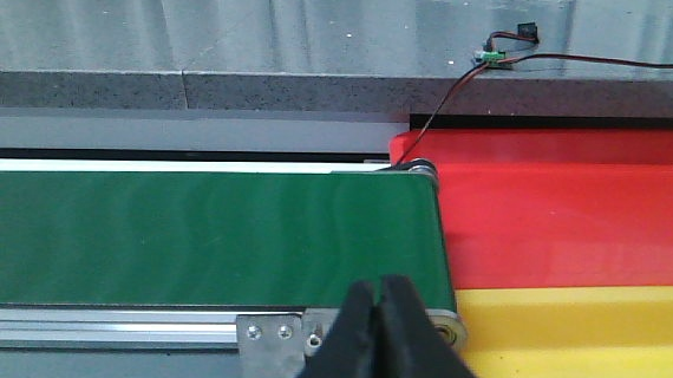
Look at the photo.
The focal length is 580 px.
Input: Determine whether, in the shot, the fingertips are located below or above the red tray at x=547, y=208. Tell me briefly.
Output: The fingertips appear below the red tray at x=547, y=208 in the shot.
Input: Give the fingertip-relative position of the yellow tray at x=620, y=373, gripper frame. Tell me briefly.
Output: 13.9 centimetres to the right, 16.2 centimetres down and 18.1 centimetres forward.
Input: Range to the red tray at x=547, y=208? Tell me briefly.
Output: Somewhere near 51.6 centimetres.
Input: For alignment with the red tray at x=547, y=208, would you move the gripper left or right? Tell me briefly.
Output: Pretty sure it's right.
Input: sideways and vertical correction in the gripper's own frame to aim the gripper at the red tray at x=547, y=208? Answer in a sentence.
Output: It's 14.7 centimetres to the right and 14.6 centimetres down in the gripper's frame.
